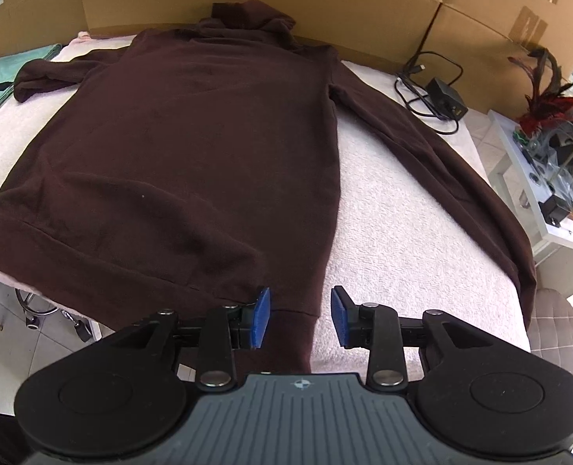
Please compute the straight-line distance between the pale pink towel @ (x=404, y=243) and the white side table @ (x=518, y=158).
33.0 cm
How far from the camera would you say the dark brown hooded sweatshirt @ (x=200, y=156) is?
26.3 cm
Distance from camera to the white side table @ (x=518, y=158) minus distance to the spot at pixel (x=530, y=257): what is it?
12.4 cm
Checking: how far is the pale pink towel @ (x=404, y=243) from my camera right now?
24.5 cm
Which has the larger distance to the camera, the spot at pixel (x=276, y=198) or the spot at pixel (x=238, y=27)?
The spot at pixel (x=238, y=27)
